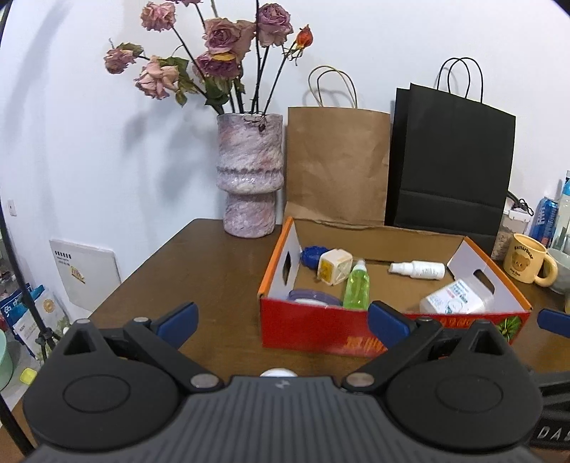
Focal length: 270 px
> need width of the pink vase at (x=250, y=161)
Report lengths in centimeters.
It's about 12.5 centimeters across.
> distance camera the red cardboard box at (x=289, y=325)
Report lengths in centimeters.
Somewhere near 24.9 centimeters.
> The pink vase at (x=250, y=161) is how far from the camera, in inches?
Roughly 17.7 inches.
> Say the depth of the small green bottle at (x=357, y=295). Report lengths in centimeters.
I'd say 33.5 centimeters.
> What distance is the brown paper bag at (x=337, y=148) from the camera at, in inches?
19.0 inches from the camera.
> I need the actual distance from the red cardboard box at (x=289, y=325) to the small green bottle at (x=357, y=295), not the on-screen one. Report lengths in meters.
The distance is about 0.125 meters.
